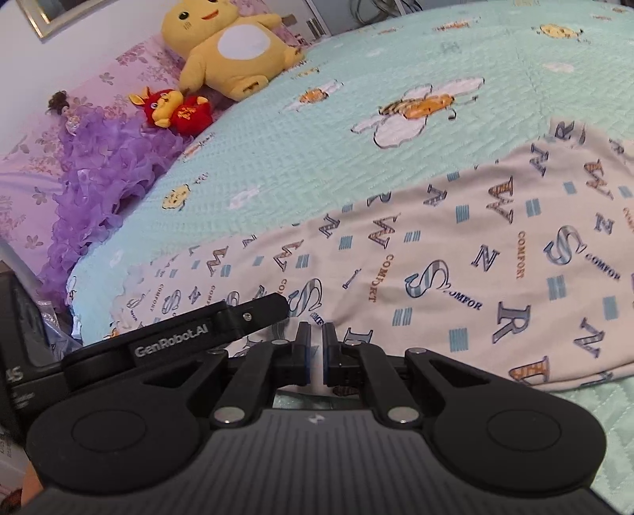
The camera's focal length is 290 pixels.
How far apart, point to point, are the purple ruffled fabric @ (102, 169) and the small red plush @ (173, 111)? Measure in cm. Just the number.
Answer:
34.4
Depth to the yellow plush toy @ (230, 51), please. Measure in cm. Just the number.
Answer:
89.6
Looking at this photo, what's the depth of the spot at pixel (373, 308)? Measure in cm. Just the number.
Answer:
17.2
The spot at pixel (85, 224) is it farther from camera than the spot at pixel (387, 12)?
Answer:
No
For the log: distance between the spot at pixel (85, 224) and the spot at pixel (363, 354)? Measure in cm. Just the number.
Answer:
84.6
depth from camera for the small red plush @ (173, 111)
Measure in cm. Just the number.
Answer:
85.4
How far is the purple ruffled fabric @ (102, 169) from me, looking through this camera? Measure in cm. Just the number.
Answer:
66.3
